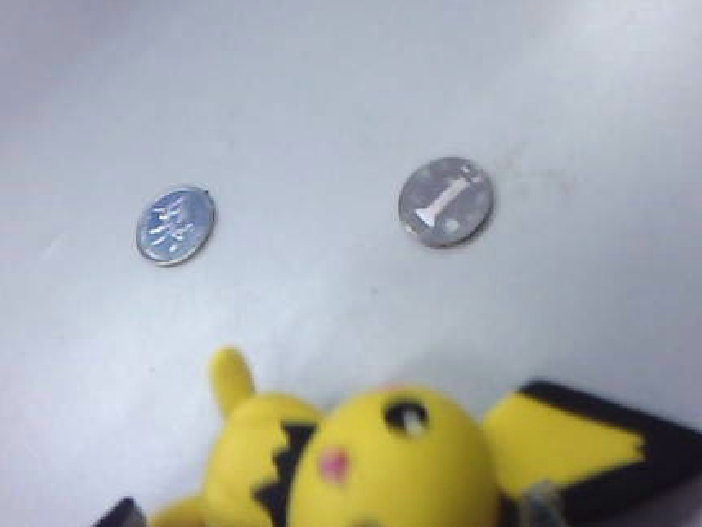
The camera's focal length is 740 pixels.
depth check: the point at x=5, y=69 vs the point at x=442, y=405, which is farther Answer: the point at x=5, y=69
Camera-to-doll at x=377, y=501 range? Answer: 0.098 metres
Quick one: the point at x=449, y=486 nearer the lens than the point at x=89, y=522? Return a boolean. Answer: true
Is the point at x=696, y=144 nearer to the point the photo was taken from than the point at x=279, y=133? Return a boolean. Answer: true
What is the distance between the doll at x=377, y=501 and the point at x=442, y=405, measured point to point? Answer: 0.018 metres
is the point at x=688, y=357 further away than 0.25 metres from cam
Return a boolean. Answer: false
